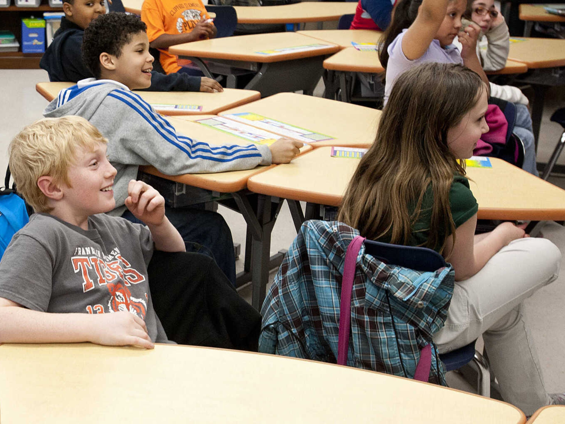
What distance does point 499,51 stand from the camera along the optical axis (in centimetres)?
305

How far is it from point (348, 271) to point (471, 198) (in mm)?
338

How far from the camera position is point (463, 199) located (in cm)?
135

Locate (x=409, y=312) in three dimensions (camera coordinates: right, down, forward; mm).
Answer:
(247, 194, 1259)

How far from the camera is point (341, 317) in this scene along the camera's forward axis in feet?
4.18

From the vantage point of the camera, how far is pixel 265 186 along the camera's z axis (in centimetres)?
174

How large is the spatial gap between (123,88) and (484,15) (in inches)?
67.3

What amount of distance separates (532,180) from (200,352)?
1.24 m

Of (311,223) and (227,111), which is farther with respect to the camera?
(227,111)

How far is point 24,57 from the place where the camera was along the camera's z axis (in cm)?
589

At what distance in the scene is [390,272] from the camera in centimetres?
122

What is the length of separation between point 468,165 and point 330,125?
1.79ft

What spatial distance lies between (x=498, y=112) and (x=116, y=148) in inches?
54.4

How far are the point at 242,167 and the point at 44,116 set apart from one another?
2.04 feet

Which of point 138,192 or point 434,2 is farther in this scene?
point 434,2

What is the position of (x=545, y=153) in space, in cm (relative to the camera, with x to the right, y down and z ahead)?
(170, -38, 419)

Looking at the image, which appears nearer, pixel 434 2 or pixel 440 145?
pixel 440 145

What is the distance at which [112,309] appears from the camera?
4.13 feet

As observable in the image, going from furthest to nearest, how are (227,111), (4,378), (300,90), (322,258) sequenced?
(300,90), (227,111), (322,258), (4,378)

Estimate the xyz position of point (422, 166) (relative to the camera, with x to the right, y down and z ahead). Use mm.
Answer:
(298, -98, 1388)

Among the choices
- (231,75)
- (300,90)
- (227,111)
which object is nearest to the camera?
(227,111)

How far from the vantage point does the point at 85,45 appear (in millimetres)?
2010

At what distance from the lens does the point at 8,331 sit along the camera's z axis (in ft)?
3.25
